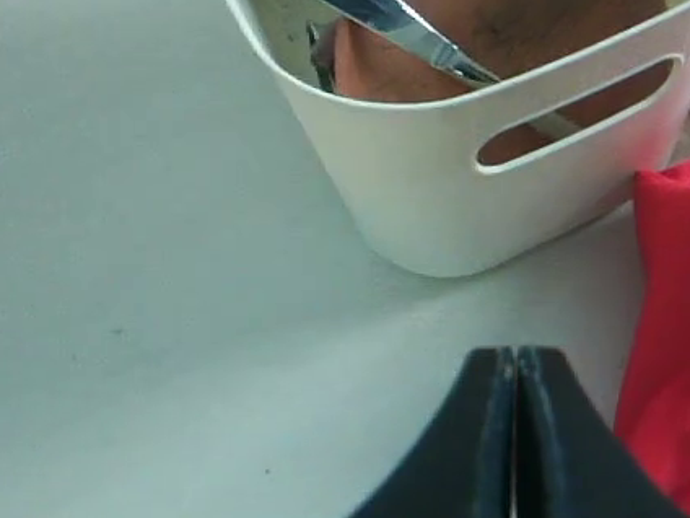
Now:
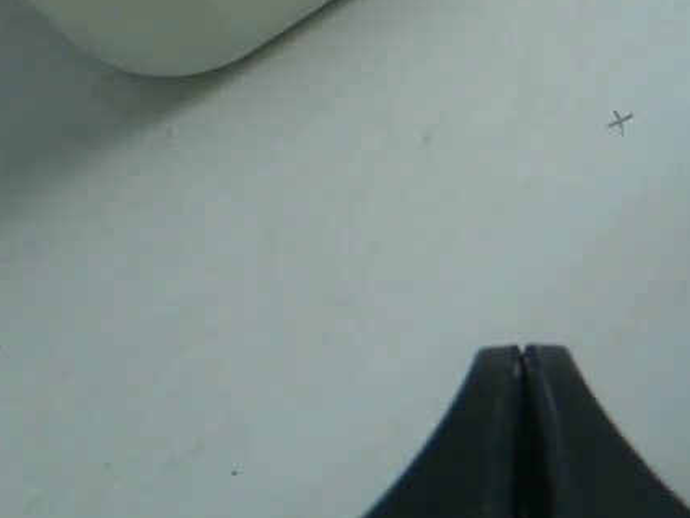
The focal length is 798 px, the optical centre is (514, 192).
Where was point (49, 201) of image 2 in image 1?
[329, 358]
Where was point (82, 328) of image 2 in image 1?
[343, 467]
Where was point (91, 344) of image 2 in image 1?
[349, 482]
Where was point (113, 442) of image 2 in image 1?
out of view
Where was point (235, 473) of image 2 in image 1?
out of view
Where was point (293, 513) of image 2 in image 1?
out of view
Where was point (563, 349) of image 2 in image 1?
on the gripper
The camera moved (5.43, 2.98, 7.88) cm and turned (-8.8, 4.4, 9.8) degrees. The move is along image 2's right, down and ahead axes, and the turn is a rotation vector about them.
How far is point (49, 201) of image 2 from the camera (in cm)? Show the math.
Same point in image 1: (329, 358)
Lens distortion: small
With the camera's turn undone = (329, 358) rotated by (8.8, -4.4, -9.8) degrees = (289, 270)
Disparity in x = 289 − 49 = 240 px
Pixels from centre = 289 − 514 = -225 px
Depth = (focal length × move right − pixels from centre × move ahead) ÷ disparity = (798 × 5.43 − (-225) × 7.88) ÷ 240 = (4333.14 − (-1773)) ÷ 240 = 6106.14 ÷ 240 = 25.4 cm
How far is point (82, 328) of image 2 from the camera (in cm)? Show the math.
Same point in image 1: (343, 467)
Lens distortion: small
With the camera's turn undone = (343, 467) rotated by (8.8, -4.4, -9.8) degrees = (325, 369)
Disparity in x = 325 − 82 = 243 px
Pixels from centre = 325 − 514 = -189 px
Depth = (focal length × move right − pixels from centre × move ahead) ÷ disparity = (798 × 5.43 − (-189) × 7.88) ÷ 243 = (4333.14 − (-1489.32)) ÷ 243 = 5822.46 ÷ 243 = 24.0 cm
